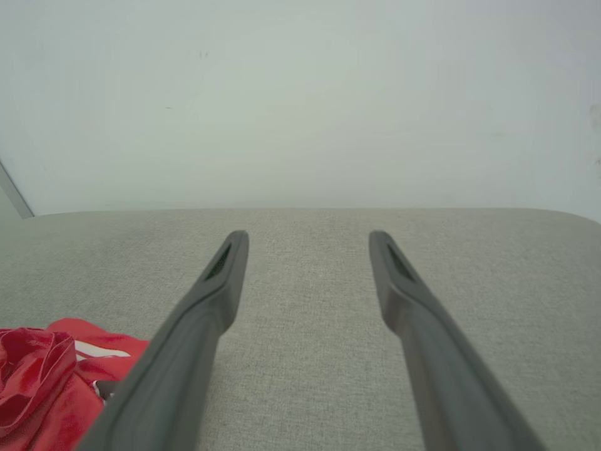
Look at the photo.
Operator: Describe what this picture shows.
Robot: Two dark gripper fingers reach out over a plain grey surface in front of a pale wall, with some crumpled fabric at the lower left.
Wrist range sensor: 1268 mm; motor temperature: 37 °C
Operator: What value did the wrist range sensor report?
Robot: The wrist range sensor reported 1268 mm.
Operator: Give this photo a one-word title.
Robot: Reaching
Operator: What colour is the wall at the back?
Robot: The wall is a pale, greyish white.
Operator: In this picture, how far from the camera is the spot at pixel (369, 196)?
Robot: 66.2 cm
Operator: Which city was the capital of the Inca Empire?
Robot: Cusco
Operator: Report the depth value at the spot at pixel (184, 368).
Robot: 6.3 cm
